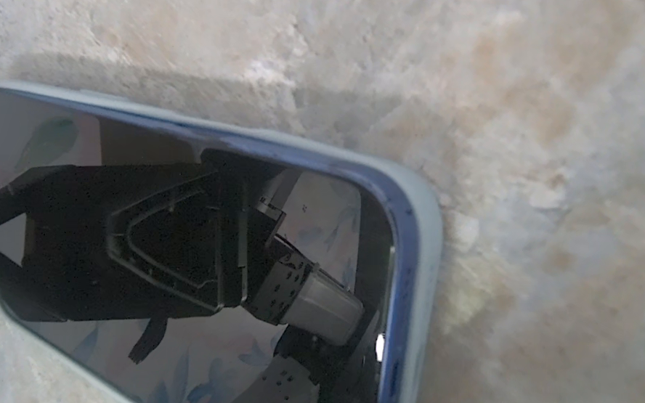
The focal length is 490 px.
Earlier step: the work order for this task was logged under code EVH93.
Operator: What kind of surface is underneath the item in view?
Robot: A mottled beige and grey stone-like surface.
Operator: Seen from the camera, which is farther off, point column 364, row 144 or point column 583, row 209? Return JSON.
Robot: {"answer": "point column 364, row 144"}
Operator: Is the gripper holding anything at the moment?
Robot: No, nothing is seen in its grip.
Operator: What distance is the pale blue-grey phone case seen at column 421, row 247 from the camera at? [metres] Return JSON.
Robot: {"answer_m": 0.090}
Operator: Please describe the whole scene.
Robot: A phone in a pale blue-grey case lies at an angle on a mottled beige and grey surface. Its dark, glossy screen reflects black mechanical parts and a pale background with a leafy pattern. Part of the phone is cut off by the edge of the photo.
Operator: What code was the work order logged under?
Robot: The work order was logged under code EVH93.
